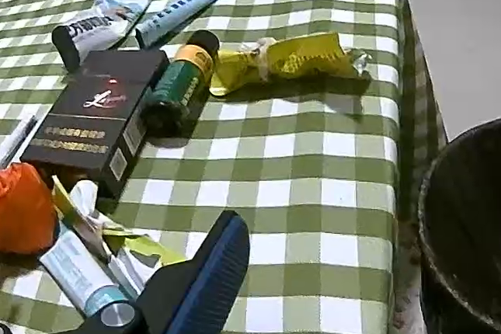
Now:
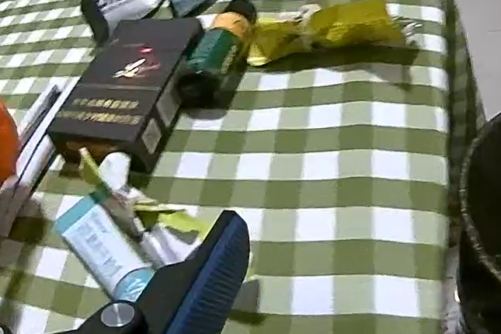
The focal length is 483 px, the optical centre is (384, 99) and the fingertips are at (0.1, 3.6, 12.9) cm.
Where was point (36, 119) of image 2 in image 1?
[12, 147]
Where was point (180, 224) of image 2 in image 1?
[143, 248]
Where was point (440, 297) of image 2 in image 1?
[383, 317]
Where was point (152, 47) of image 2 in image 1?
[118, 79]
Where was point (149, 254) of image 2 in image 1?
[115, 275]
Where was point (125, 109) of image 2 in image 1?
[93, 139]
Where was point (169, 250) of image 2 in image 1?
[134, 272]
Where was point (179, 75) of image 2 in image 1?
[143, 106]
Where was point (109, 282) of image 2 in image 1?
[80, 299]
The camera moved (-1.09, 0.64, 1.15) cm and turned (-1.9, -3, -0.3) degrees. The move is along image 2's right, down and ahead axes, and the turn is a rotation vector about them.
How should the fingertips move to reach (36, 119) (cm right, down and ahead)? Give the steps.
Match in image 1: (12, 147)
Lens distortion: too large to triangulate
Estimated depth ≈ 19.5 cm
Right of the camera ≈ -17.4 cm
Down from the camera ≈ 1.0 cm
From the fingertips = (right, down, depth) - fingertips = (-17.4, 1.0, 19.5) - (0.1, 3.6, 12.9) = (-17.5, -2.6, 6.6) cm
Would the fingertips close on that exact spot? no
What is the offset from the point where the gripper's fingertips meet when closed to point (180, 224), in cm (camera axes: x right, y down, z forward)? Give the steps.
Match in image 1: (143, 248)
Lens distortion: too large to triangulate
Estimated depth ≈ 14.4 cm
Right of the camera ≈ -6.7 cm
Down from the camera ≈ 4.1 cm
From the fingertips = (right, down, depth) - fingertips = (-6.7, 4.1, 14.4) - (0.1, 3.6, 12.9) = (-6.8, 0.5, 1.5) cm
Would the fingertips close on that exact spot? no
